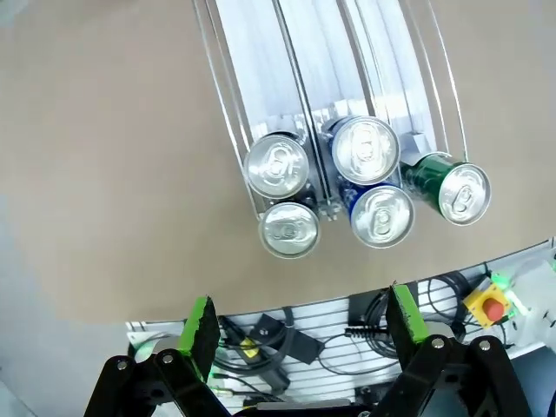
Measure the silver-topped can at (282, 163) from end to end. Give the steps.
Physical size ≈ 5.2 cm
Opposite edges: (247, 181), (305, 152)
Size in pixels = √((305 − 247)² + (181 − 152)²) = 65 px
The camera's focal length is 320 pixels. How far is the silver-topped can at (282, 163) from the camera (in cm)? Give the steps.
Distance = focal length × physical size ÷ size in pixels = 320 × 5.2 ÷ 65 = 25.6 cm
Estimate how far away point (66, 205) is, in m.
0.42
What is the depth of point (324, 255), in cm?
40.5
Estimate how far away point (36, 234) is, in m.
0.45
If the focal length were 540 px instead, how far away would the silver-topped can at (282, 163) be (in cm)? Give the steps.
Distance = focal length × physical size ÷ size in pixels = 540 × 5.2 ÷ 65 = 43.2 cm
